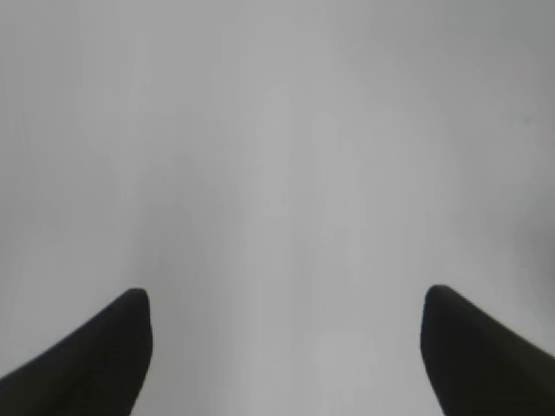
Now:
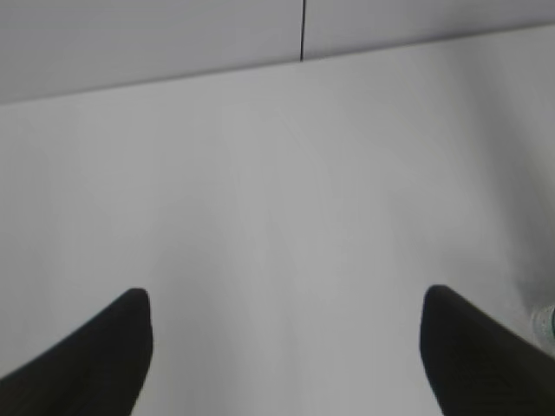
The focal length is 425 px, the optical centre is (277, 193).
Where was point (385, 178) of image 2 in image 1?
[449, 114]
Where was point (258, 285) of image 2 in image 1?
[258, 233]
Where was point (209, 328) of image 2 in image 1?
[188, 278]
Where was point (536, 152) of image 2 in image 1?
out of view
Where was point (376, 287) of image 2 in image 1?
[411, 259]
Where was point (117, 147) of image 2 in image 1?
[86, 11]
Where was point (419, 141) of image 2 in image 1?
[504, 68]
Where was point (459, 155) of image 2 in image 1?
[553, 97]
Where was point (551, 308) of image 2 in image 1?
out of view
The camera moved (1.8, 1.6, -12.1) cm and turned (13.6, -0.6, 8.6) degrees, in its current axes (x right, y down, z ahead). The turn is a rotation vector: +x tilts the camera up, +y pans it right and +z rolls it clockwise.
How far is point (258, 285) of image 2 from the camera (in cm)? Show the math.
Same point in image 1: (258, 233)
Lens distortion: small
Without the rotation = (258, 233) rotated by (-13.6, 0.6, -8.6) degrees = (276, 341)
Disparity in y = 341 − 285 = 56 px
Pixels from centre = 341 − 193 = 148 px
Depth = (focal length × move down − pixels from centre × move ahead) / disparity = (425 × 1.6 − 148 × (-12.1)) / 56 = (680 − (-1790.8)) / 56 = 2470.8 / 56 = 44.1 cm
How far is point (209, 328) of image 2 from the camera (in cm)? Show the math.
Same point in image 1: (188, 278)
Lens distortion: small
Without the rotation = (188, 278) rotated by (-13.6, 0.6, -8.6) degrees = (208, 403)
Disparity in y = 403 − 328 = 75 px
Pixels from centre = 403 − 193 = 210 px
Depth = (focal length × move down − pixels from centre × move ahead) / disparity = (425 × 1.6 − 210 × (-12.1)) / 75 = (680 − (-2541)) / 75 = 3221 / 75 = 42.9 cm
